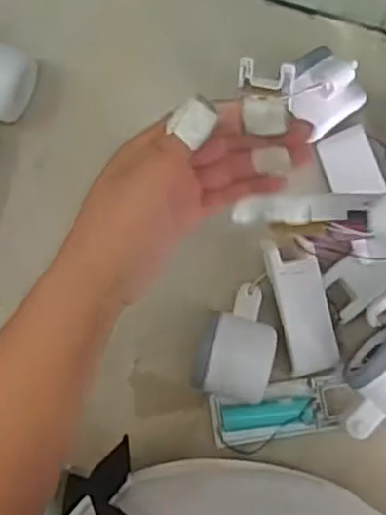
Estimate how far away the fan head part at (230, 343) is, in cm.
53.2
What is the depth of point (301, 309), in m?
0.53
